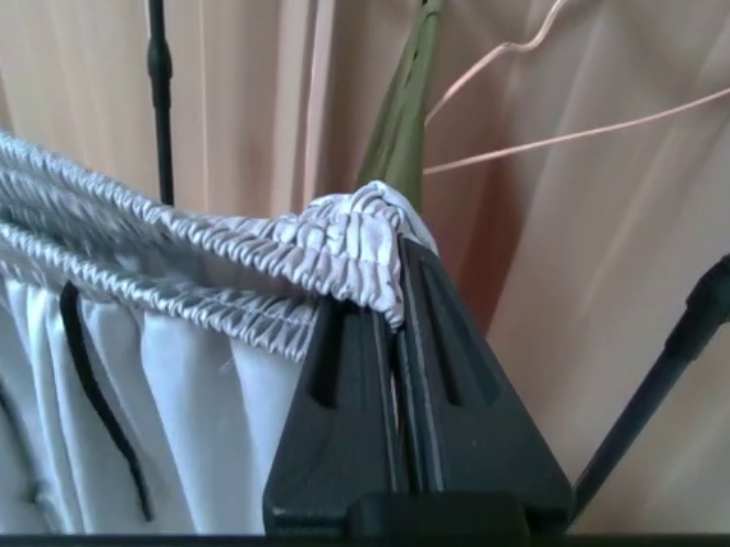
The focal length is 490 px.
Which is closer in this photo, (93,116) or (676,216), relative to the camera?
(676,216)

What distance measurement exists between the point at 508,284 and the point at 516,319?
61mm

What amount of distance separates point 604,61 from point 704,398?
0.466 m

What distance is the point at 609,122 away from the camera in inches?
22.88

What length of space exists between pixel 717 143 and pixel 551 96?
18.1 centimetres

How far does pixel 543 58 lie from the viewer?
578mm

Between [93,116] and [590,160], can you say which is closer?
[590,160]

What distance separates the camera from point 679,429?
718mm

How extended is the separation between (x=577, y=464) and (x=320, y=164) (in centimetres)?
65.5

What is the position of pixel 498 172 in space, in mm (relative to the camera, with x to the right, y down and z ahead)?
(177, -135, 668)

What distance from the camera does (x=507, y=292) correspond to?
0.745 m

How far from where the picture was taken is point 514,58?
592 mm

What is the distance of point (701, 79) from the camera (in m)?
0.524

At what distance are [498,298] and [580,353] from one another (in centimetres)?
14.1

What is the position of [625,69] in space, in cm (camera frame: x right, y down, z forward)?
(28.6, -22.5, 54.9)

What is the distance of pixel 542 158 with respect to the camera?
0.635m

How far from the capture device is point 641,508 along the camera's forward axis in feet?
2.677

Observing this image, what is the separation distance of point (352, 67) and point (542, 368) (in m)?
0.535

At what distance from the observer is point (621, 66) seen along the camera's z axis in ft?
1.805

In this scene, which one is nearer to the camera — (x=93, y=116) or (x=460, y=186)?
(x=460, y=186)

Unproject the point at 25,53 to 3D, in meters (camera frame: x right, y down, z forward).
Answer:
(-0.692, -0.448, 0.974)
